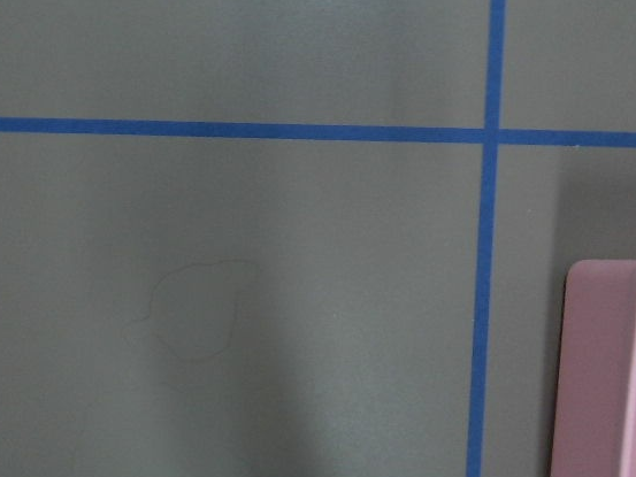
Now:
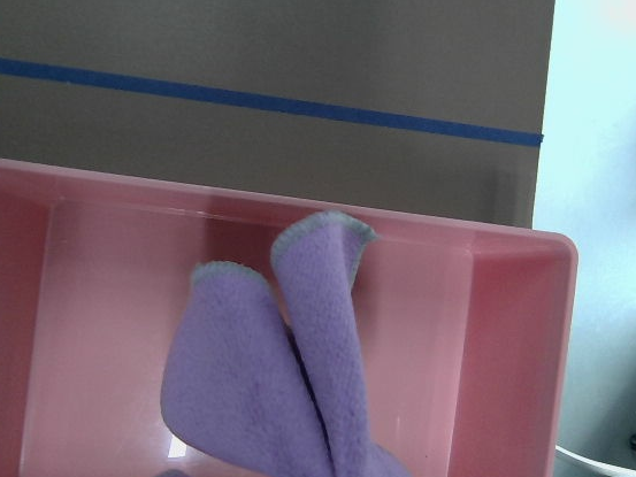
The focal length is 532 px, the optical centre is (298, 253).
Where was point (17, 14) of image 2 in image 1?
[526, 83]
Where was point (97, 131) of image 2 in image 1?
[608, 192]
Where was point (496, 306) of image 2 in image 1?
out of view
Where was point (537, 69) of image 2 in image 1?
out of view
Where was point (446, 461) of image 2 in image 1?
out of view
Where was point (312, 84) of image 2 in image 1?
out of view
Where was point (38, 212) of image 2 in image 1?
[579, 282]
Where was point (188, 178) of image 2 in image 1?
out of view
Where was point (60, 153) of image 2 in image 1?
[573, 217]
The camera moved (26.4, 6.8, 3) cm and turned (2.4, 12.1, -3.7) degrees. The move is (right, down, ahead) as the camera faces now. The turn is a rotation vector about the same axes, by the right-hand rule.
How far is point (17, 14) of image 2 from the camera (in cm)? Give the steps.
In image 1: (526, 83)
Lens distortion: small
Without the rotation = (526, 83) rotated by (-2.4, -12.1, 3.7) degrees = (409, 128)
Parallax in x = 409 - 17 = 392 px
Pixels from centre = 409 - 298 = 111 px
Depth = (focal length × move right - pixels from centre × move ahead) / parallax = (532 × 26.4 - 111 × 3) / 392 = (14044.8 - 333) / 392 = 13711.8 / 392 = 35.0 cm
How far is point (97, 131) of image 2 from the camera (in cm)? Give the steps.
In image 1: (608, 192)
Lens distortion: small
Without the rotation = (608, 192) rotated by (-2.4, -12.1, 3.7) degrees = (474, 234)
Parallax in x = 474 - 97 = 377 px
Pixels from centre = 474 - 298 = 176 px
Depth = (focal length × move right - pixels from centre × move ahead) / parallax = (532 × 26.4 - 176 × 3) / 377 = (14044.8 - 528) / 377 = 13516.8 / 377 = 35.9 cm
